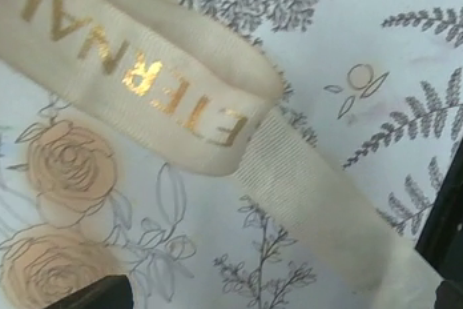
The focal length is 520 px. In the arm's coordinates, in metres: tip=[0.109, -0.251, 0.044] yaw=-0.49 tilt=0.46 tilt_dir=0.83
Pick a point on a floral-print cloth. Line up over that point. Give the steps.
Floral-print cloth: pixel (8, 197)
Going straight down, the gripper lands at: (271, 246)
Error right in the image ≈ -0.082 m
Error up in the image ≈ 0.021 m
Image right, in the arm's axes = (cos(yaw), sin(yaw)) = (cos(-0.49), sin(-0.49)) = (0.882, -0.471)
Image up, in the arm's axes = (-sin(yaw), cos(yaw)) = (0.471, 0.882)
Move = error right × image right + error up × image up = -0.082 × (0.882, -0.471) + 0.021 × (0.471, 0.882) = (-0.062, 0.057) m
Goal = tip + move = (0.109, -0.251) + (-0.062, 0.057) = (0.047, -0.194) m
Length of the move = √((-0.062)² + 0.057²) = 0.084 m
Lined up already (within 0.02 m)? 0.084 ≥ 0.02, so no
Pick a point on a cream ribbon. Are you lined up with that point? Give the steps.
Cream ribbon: pixel (88, 23)
Going straight down, the gripper lands at: (271, 246)
Error right in the image ≈ -0.044 m
Error up in the image ≈ 0.072 m
Image right, in the arm's axes = (cos(yaw), sin(yaw)) = (cos(-0.49), sin(-0.49)) = (0.882, -0.471)
Image up, in the arm's axes = (-sin(yaw), cos(yaw)) = (0.471, 0.882)
Move = error right × image right + error up × image up = -0.044 × (0.882, -0.471) + 0.072 × (0.471, 0.882) = (-0.005, 0.084) m
Goal = tip + move = (0.109, -0.251) + (-0.005, 0.084) = (0.104, -0.167) m
Length of the move = √((-0.005)² + 0.084²) = 0.084 m
Lined up (within 0.02 m)? 0.084 ≥ 0.02, so no
